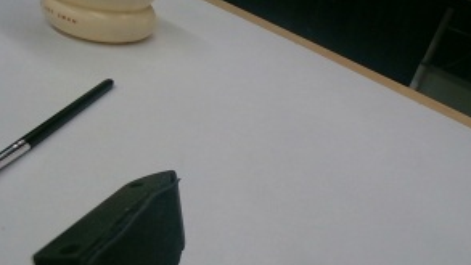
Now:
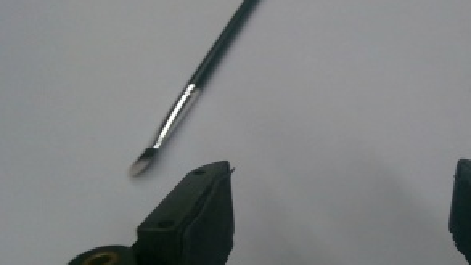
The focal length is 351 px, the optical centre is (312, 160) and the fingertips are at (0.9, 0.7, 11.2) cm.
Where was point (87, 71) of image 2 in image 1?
out of view
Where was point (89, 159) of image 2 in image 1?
out of view
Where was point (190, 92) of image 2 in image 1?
[20, 145]
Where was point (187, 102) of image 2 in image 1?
[14, 151]
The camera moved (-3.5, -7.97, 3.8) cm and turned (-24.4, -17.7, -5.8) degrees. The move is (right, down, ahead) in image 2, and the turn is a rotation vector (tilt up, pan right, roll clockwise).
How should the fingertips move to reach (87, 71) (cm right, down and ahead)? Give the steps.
Match in image 1: out of view, so can't triangulate
Estimated depth ≈ 18.6 cm
Right of the camera ≈ -12.1 cm
Down from the camera ≈ -4.8 cm
Offset = (right, down, depth) - fingertips = (-12.1, -4.8, 18.6) - (0.9, 0.7, 11.2) = (-13.0, -5.5, 7.4) cm
Between the fingers? no
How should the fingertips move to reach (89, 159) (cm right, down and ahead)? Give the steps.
Match in image 1: out of view, so can't triangulate
Estimated depth ≈ 16.4 cm
Right of the camera ≈ -10.6 cm
Down from the camera ≈ 0.0 cm
Offset = (right, down, depth) - fingertips = (-10.6, 0.0, 16.4) - (0.9, 0.7, 11.2) = (-11.5, -0.7, 5.2) cm
Between the fingers? no
